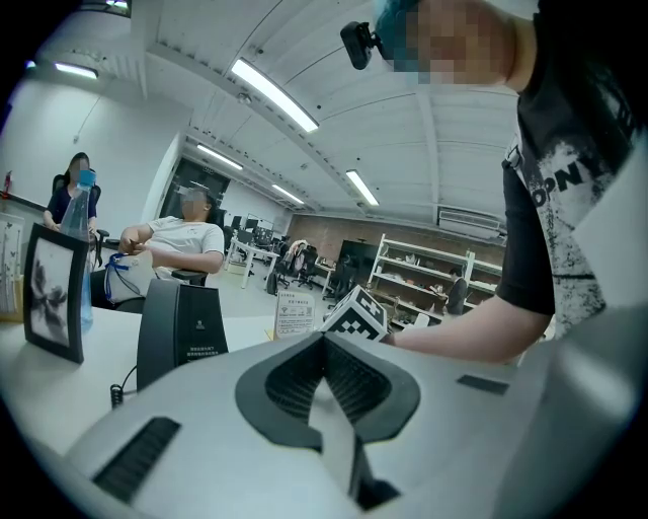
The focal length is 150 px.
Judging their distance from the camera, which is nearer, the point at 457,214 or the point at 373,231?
the point at 457,214

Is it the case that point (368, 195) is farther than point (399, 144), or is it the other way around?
point (368, 195)

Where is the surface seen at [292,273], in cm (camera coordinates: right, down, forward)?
(-76.5, 36.9, 377.2)

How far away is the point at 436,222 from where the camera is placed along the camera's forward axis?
323.1cm

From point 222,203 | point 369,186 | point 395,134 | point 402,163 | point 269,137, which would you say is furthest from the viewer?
point 222,203

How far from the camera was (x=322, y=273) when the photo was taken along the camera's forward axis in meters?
4.984

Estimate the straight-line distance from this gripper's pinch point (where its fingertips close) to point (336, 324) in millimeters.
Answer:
79

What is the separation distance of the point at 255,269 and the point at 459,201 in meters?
5.302

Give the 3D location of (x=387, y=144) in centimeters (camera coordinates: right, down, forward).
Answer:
(97.2, -171.6, 187.8)

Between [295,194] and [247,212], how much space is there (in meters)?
1.698

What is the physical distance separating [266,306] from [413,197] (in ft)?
12.063

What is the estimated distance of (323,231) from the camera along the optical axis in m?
5.149

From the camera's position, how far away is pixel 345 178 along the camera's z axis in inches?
128.98

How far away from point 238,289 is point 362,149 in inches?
128.53

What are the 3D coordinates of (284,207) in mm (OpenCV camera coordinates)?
(-1353, -1800, 5115)

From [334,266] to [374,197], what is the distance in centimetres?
232.5

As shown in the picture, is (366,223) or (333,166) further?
(366,223)

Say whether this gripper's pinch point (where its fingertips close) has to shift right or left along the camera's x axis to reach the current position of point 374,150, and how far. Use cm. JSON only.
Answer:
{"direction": "right", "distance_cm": 83.0}

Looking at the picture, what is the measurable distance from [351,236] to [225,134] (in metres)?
4.244

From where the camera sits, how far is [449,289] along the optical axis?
282.7 cm

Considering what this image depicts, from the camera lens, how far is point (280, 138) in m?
2.400

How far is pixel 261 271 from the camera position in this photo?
433.4 centimetres

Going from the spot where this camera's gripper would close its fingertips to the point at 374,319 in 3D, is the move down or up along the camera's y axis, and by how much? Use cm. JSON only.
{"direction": "down", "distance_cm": 2.2}

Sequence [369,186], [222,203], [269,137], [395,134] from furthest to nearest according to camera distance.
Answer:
[222,203]
[369,186]
[269,137]
[395,134]

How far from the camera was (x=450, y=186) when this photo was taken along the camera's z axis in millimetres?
2101

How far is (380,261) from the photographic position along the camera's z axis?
147.83 inches

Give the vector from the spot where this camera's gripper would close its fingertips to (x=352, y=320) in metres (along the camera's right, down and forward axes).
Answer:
(0.029, 0.024, 0.068)
